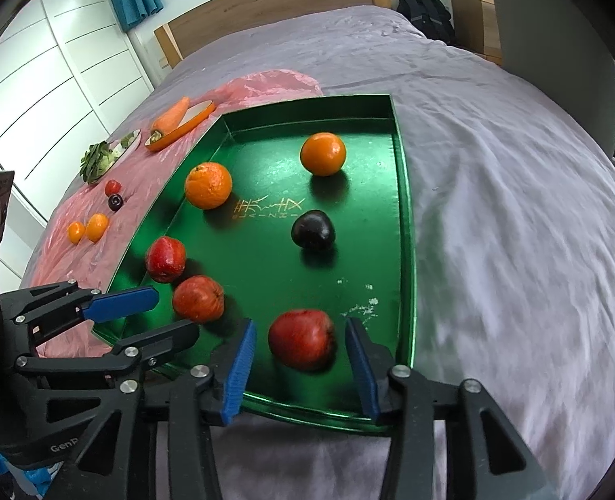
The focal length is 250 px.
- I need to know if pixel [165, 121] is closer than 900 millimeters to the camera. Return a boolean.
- True
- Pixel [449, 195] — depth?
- Around 16.4 centimeters.
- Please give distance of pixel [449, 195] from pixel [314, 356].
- Around 14.9 centimeters.
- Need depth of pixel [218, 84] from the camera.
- Around 56.9 centimeters.
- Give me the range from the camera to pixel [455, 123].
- Around 21.3 centimeters.
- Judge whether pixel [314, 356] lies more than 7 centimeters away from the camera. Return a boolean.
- True
